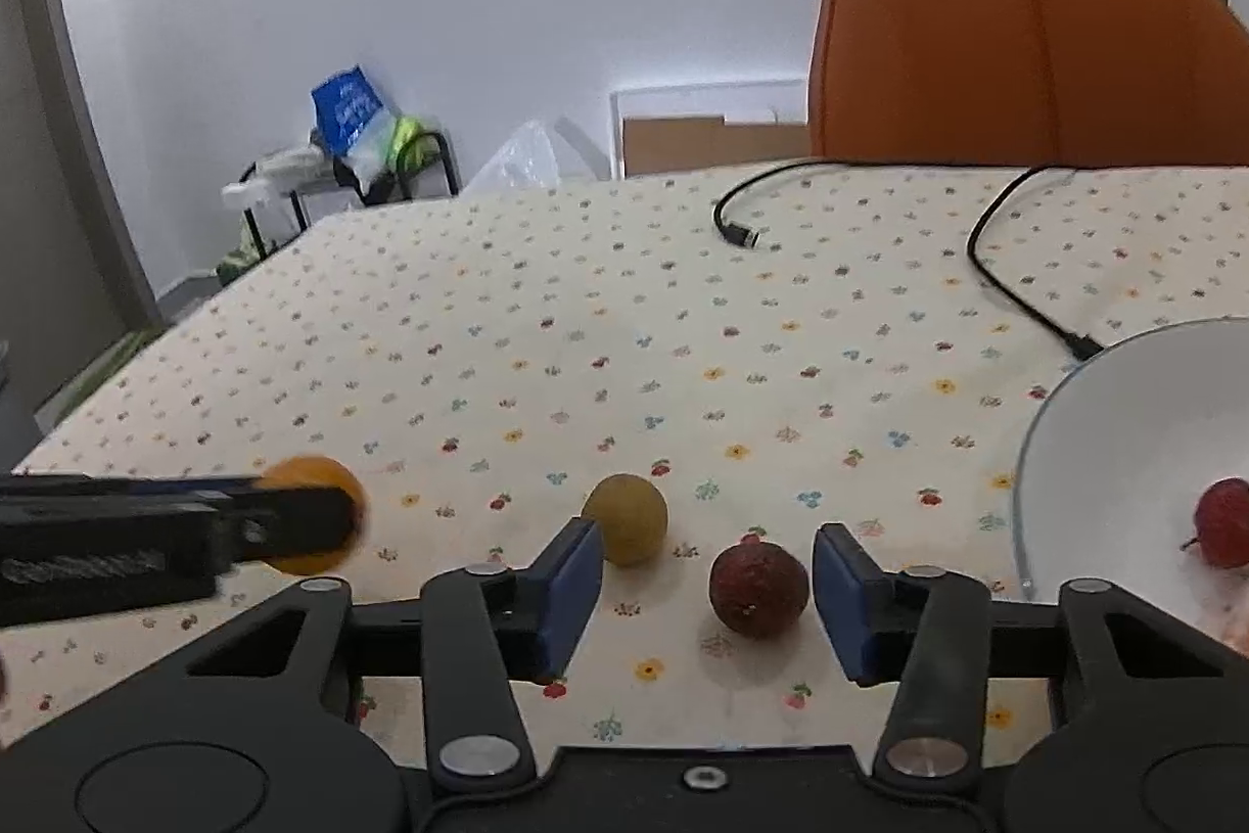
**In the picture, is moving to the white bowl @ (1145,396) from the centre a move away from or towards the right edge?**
towards

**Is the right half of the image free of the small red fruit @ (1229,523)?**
no

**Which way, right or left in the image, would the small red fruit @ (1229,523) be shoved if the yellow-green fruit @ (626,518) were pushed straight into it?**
right

